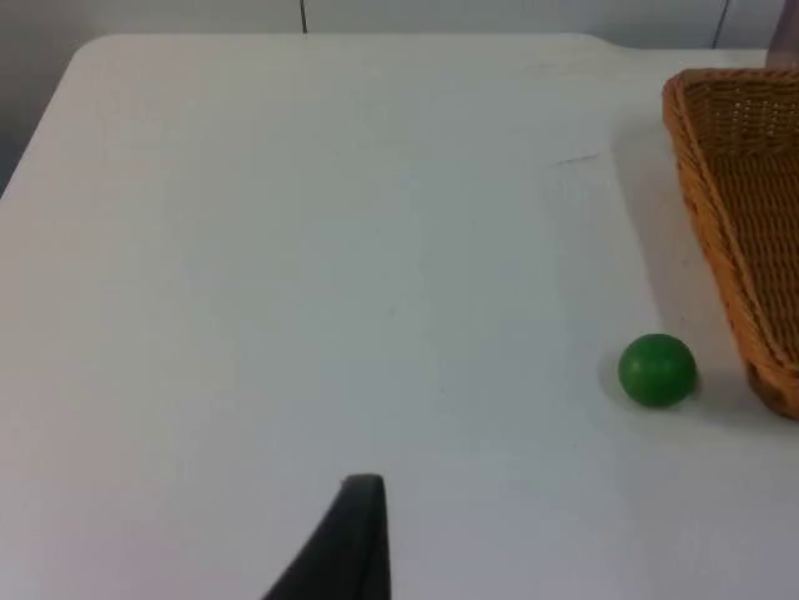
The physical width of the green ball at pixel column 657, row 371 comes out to 4 centimetres.
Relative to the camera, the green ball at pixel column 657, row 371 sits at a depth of 44 centimetres.
